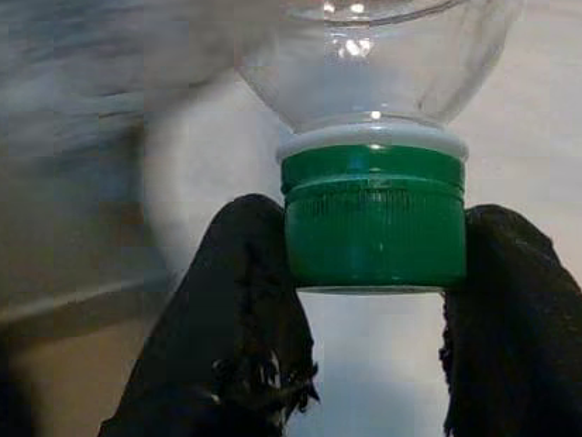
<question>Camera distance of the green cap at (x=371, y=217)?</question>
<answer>The distance from the camera to the green cap at (x=371, y=217) is 3.0 inches.</answer>
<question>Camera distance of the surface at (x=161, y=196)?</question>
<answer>The distance from the camera to the surface at (x=161, y=196) is 11.0 inches.</answer>
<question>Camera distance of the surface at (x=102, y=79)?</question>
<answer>The distance from the camera to the surface at (x=102, y=79) is 10.7 inches.</answer>
